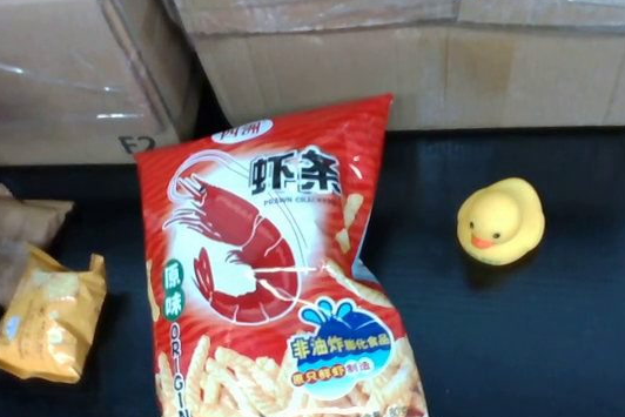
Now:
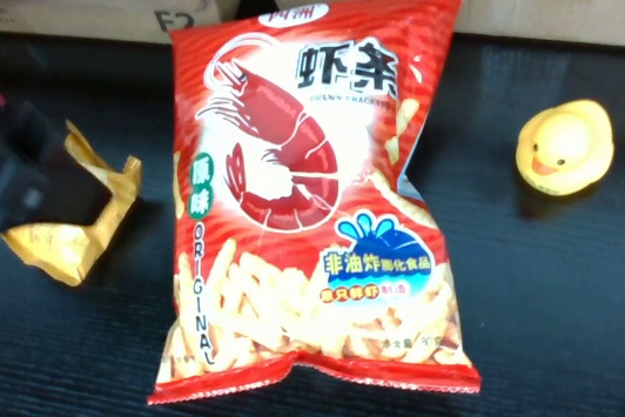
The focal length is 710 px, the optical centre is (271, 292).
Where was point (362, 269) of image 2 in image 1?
[327, 351]
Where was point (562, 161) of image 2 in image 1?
[497, 235]
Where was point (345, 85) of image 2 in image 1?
[294, 188]
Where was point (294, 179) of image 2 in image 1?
[256, 275]
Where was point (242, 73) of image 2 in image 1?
[201, 186]
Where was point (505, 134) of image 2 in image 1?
[446, 215]
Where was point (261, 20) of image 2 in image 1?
[214, 138]
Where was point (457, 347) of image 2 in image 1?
[423, 414]
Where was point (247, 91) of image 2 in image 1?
[207, 201]
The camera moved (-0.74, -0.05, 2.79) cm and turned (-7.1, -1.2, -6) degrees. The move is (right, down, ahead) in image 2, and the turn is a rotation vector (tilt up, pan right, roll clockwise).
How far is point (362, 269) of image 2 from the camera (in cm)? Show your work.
Match in image 1: (327, 351)
Lens distortion: small
Corrected for the turn = (327, 351) rotated by (7.1, 1.2, 6) degrees = (340, 269)
Disparity in x = 340 - 362 = -22 px
Pixels from centre = 340 - 271 = 69 px
Depth = (focal length × move right - pixels from centre × move ahead) / disparity = (710 × (-0.74) - 69 × 2.79) / (-22) = (-525.4 - 192.51) / (-22) = -717.91 / (-22) = 32.6 cm
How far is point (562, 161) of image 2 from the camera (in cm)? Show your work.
Match in image 1: (497, 235)
Lens distortion: small
Corrected for the turn = (497, 235) rotated by (7.1, 1.2, 6) degrees = (527, 170)
Disparity in x = 527 - 562 = -35 px
Pixels from centre = 527 - 271 = 256 px
Depth = (focal length × move right - pixels from centre × move ahead) / disparity = (710 × (-0.74) - 256 × 2.79) / (-35) = (-525.4 - 714.24) / (-35) = -1239.64 / (-35) = 35.4 cm
